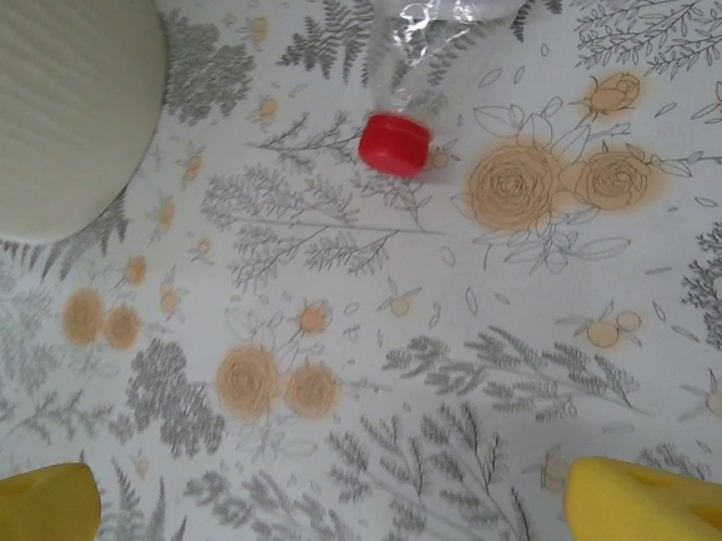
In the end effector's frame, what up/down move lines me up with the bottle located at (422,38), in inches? Move the gripper 3.5 inches up.
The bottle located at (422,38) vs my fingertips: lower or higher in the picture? The bottle located at (422,38) is higher in the picture.
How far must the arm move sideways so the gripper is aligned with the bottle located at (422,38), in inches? Should be 2.1 inches right.
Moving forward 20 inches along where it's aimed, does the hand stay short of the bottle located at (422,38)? no
